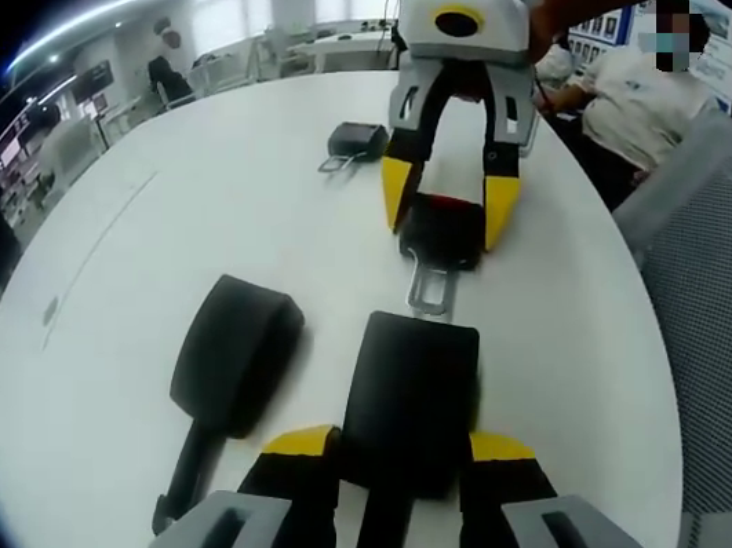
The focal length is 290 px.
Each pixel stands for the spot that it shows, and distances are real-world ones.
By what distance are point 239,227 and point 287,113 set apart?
28.3cm

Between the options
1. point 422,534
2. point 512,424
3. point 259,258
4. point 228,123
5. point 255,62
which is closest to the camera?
point 422,534

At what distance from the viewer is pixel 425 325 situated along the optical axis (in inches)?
4.87

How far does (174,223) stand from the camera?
0.246m

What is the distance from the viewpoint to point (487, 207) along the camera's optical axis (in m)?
0.170

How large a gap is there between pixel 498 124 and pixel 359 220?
0.400 feet

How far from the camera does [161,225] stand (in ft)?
0.815

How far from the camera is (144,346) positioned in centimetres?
16.1

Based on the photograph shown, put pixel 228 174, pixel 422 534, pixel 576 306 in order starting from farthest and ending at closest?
1. pixel 228 174
2. pixel 576 306
3. pixel 422 534

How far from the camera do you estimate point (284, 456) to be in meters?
0.082

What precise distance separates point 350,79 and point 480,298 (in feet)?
1.933

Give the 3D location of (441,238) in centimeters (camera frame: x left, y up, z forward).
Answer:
(-4.6, 2.2, 17.5)

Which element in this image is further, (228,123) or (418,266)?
(228,123)

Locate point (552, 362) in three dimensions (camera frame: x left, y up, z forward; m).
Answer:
(-0.105, -0.049, 0.136)

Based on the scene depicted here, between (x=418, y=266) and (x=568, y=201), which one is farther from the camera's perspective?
(x=568, y=201)

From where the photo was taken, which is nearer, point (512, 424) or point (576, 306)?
point (512, 424)

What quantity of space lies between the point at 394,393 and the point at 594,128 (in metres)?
0.966

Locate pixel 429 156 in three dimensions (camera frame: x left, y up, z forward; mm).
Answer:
(-45, 88, 201)

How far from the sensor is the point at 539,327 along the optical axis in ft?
0.496

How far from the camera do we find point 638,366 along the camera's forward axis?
0.402 ft

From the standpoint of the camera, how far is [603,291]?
0.163 metres

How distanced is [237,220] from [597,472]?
1.018 feet

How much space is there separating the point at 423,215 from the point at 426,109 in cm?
8.0
